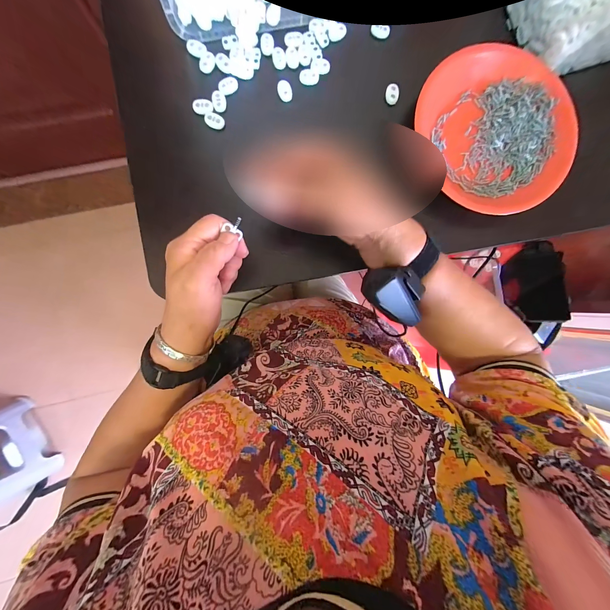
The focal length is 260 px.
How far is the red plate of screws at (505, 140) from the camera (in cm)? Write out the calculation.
Edge pixels: (496, 42), (496, 215)
Real size ≈ 20.7 cm
Size in pixels = 215 − 42 = 173 px
Depth = focal length × real size ÷ size in pixels = 260 × 20.7 ÷ 173 = 31.1 cm
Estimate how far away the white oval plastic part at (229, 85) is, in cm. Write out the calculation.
Edge pixels: (217, 86), (238, 86)
Real size ≈ 2.4 cm
Size in pixels = 238 − 217 = 21 px
Depth = focal length × real size ÷ size in pixels = 260 × 2.4 ÷ 21 = 29.7 cm
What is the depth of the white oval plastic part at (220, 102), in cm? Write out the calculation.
Edge pixels: (216, 90), (221, 112)
Real size ≈ 2.7 cm
Size in pixels = √((221 − 216)² + (112 − 90)²) = 23 px
Depth = focal length × real size ÷ size in pixels = 260 × 2.7 ÷ 23 = 30.5 cm
